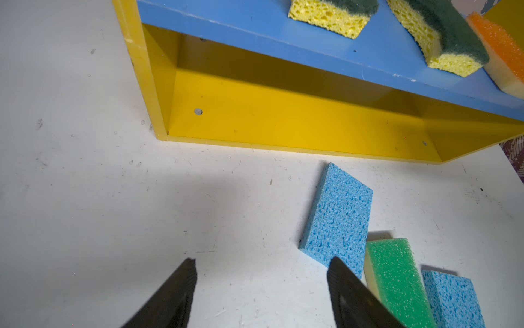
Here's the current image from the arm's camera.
Prompt: Moving right, would the blue sponge at (335, 233) be retreating from the gripper?
Response: Yes.

Prompt: If the gripper were moved to the right, would it end up farther from the bright green sponge at (393, 280)?
Response: No.

Prompt: Up or down in the image: which way must the blue sponge at (335, 233) move to reach the blue board at (383, 58)?
Response: up

Prompt: Answer down or up: on screen, which way is the blue board at (383, 58) from the bright green sponge at (393, 280)?
Response: up

Prompt: Would the fingertips undershoot the level of the blue board at (383, 58) were the gripper moved 0.3 m forward along its axis?
Response: No.

